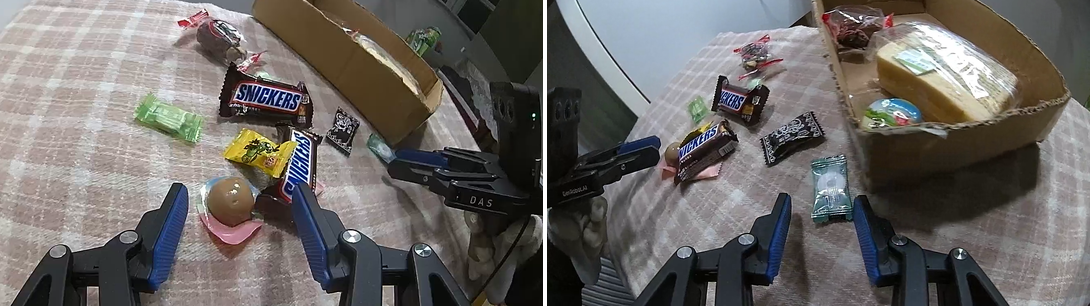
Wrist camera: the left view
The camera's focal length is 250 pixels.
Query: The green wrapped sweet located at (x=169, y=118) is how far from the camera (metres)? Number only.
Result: 0.169
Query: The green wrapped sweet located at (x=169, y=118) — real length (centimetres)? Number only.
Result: 4.8
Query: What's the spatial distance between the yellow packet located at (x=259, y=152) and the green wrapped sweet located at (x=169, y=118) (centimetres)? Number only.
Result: 6.6
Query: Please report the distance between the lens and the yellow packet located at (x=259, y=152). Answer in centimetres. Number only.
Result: 15.8
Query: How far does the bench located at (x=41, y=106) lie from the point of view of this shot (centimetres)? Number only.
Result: 14.0
